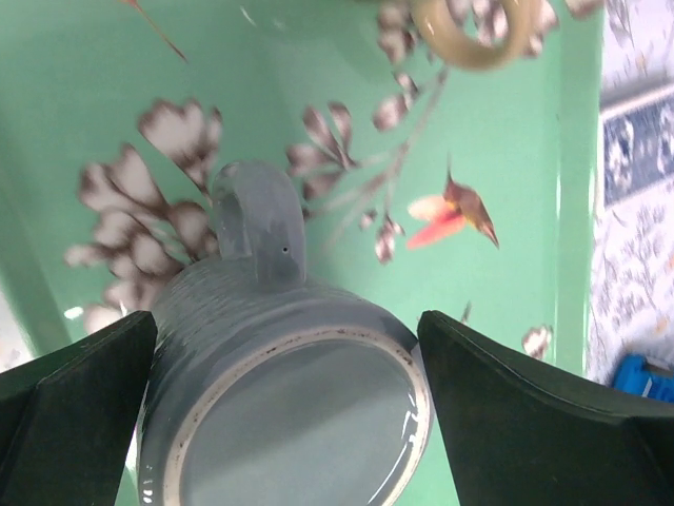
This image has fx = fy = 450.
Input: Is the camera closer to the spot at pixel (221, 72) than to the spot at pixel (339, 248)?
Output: yes
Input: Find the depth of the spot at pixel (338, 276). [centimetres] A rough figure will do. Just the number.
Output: 23
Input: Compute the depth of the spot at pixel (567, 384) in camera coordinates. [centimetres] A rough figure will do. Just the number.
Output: 9
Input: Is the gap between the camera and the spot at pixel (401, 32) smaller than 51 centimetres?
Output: yes
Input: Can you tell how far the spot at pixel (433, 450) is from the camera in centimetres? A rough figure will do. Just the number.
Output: 30
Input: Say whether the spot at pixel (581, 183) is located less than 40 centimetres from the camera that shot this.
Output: yes
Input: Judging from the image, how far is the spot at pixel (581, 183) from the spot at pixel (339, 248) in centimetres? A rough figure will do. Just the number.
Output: 17
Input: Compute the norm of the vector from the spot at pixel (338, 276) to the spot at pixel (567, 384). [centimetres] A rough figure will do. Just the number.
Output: 15
